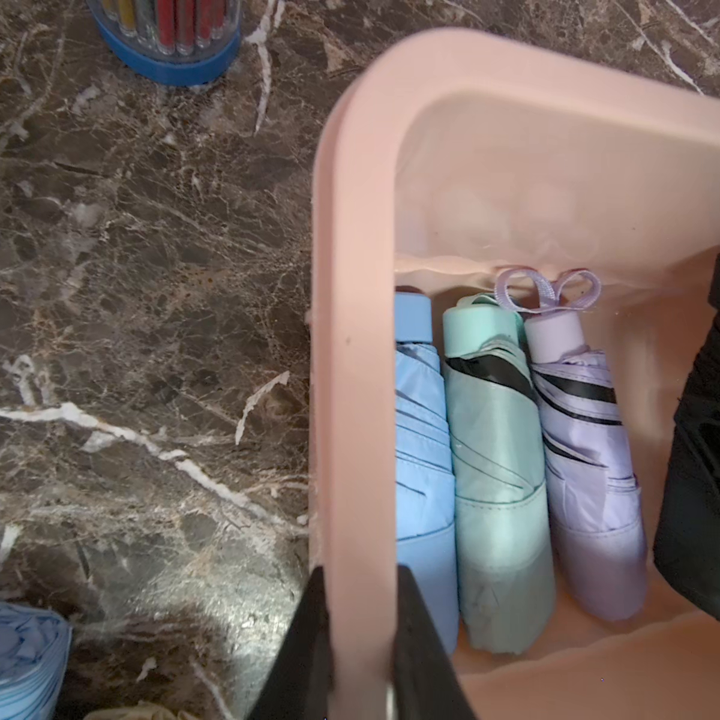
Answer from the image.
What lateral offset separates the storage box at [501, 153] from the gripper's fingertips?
Right 3.6 centimetres.
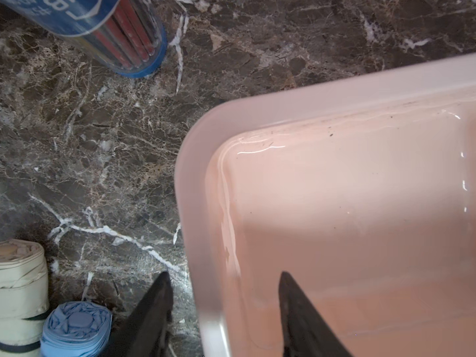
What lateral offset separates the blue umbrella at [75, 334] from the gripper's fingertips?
Left 13.9 centimetres.
